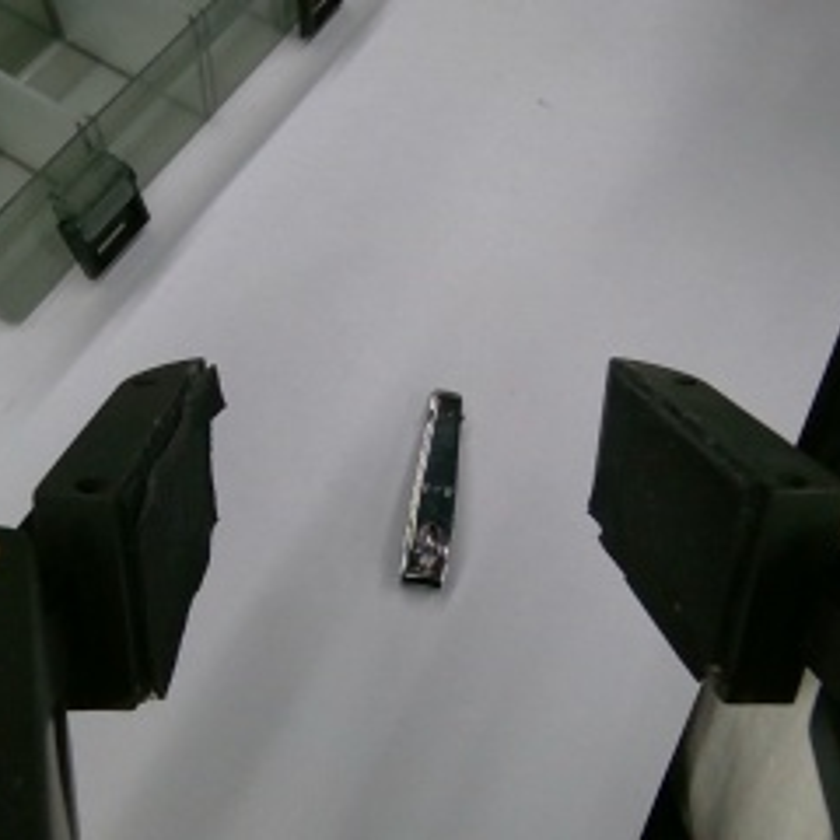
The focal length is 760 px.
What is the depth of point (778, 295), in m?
0.244
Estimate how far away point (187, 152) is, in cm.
24.8
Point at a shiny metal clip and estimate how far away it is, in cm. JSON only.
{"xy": [435, 491], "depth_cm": 20.3}
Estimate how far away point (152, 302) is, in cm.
22.7
